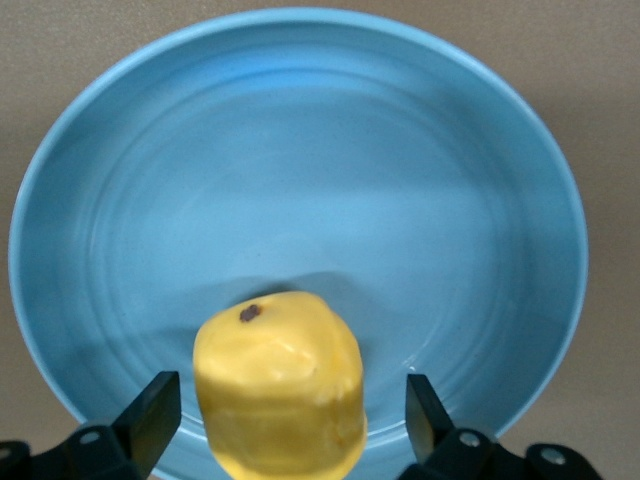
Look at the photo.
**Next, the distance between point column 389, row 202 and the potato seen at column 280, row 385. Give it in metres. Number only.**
0.072

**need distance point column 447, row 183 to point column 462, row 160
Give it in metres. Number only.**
0.009

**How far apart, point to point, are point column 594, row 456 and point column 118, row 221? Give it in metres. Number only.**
0.255

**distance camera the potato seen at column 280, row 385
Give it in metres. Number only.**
0.117

